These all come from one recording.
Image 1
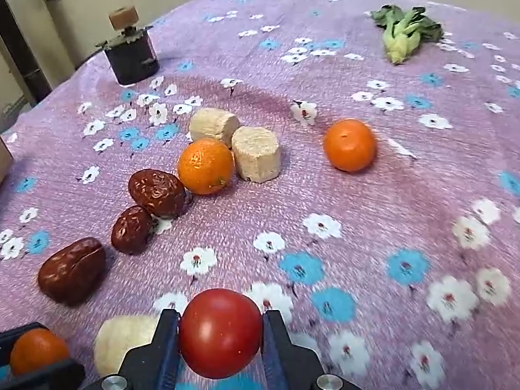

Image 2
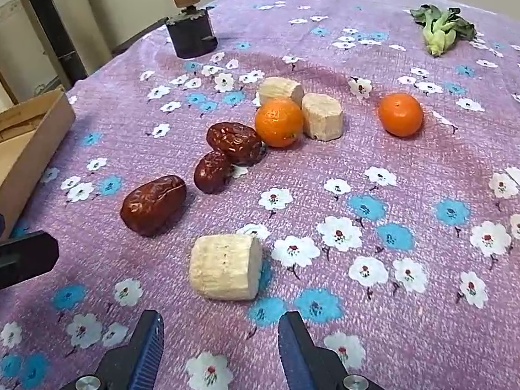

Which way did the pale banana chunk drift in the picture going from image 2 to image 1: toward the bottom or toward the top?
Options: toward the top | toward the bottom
toward the top
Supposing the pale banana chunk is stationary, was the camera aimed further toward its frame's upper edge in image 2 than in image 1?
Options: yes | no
yes
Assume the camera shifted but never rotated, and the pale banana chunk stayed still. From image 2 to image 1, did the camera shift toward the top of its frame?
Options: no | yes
no
